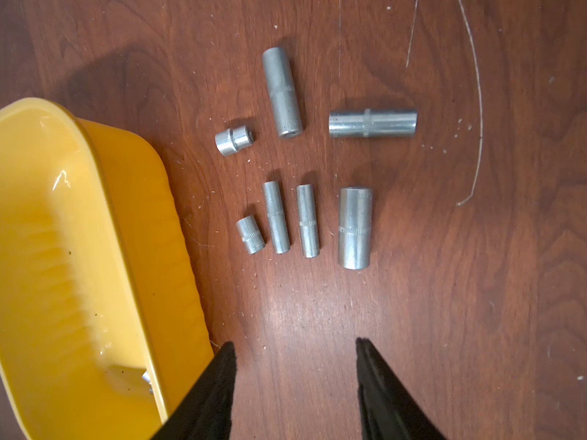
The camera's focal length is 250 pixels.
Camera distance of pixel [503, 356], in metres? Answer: about 0.144 m
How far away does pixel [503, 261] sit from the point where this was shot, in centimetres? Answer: about 13.6 cm
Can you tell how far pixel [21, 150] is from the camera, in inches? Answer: about 7.6 in
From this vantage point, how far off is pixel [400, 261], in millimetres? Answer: about 154 mm
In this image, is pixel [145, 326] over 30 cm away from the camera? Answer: no
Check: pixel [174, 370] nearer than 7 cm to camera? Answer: no
